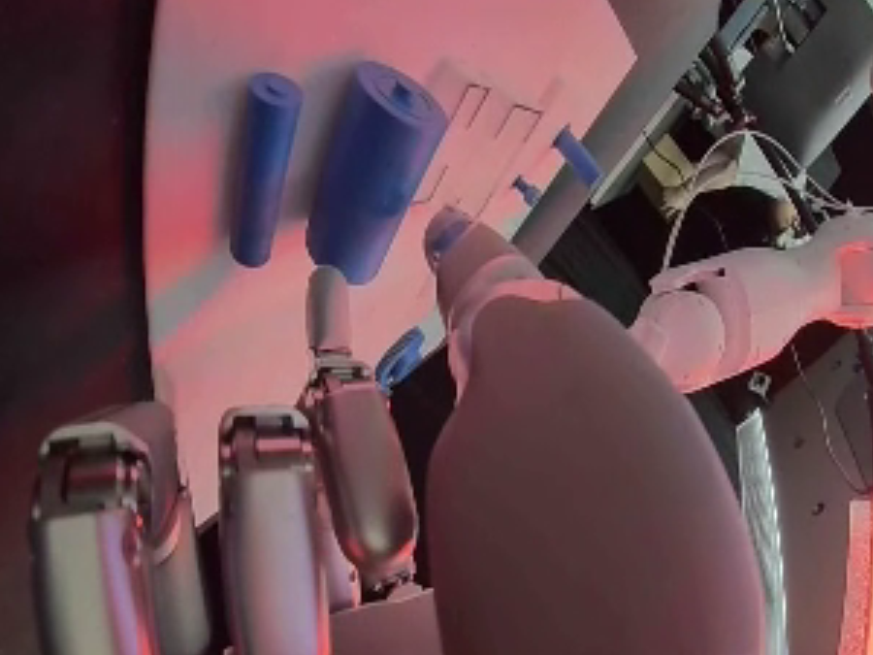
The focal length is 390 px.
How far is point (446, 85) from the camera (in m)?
0.142
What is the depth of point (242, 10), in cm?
7.2
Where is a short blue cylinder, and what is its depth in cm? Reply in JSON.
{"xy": [388, 135], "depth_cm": 10.6}
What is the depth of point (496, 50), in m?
0.154
